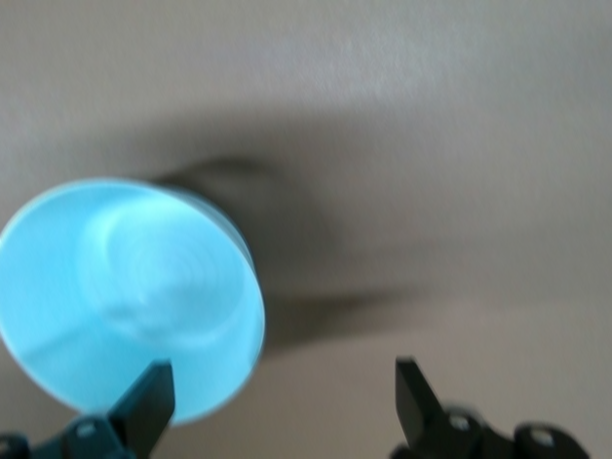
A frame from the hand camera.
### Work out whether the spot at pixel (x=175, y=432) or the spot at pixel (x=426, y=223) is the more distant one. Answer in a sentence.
Comparing how far the spot at pixel (x=175, y=432) and the spot at pixel (x=426, y=223) are from the camera, the farther is the spot at pixel (x=175, y=432).

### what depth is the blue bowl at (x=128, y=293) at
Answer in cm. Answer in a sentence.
From the lens, the blue bowl at (x=128, y=293) is about 21.2 centimetres away.

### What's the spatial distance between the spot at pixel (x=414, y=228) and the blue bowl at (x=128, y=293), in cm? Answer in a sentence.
distance from the spot at pixel (x=414, y=228) to the blue bowl at (x=128, y=293) is roughly 16.2 centimetres

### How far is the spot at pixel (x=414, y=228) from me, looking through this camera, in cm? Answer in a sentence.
The depth of the spot at pixel (x=414, y=228) is 19.9 centimetres.

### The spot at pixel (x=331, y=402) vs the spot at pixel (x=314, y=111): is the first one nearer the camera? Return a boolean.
false

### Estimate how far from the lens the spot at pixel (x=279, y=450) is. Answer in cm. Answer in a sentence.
The distance between the lens and the spot at pixel (x=279, y=450) is 24.7 centimetres.

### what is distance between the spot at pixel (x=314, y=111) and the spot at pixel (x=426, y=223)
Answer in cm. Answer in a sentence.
As the crow flies, the spot at pixel (x=314, y=111) to the spot at pixel (x=426, y=223) is 8.2 centimetres.

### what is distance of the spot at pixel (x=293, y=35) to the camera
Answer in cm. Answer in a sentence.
The spot at pixel (x=293, y=35) has a depth from the camera of 17.4 centimetres.

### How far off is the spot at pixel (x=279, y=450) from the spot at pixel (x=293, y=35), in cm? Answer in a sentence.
As the crow flies, the spot at pixel (x=293, y=35) to the spot at pixel (x=279, y=450) is 24.7 centimetres.

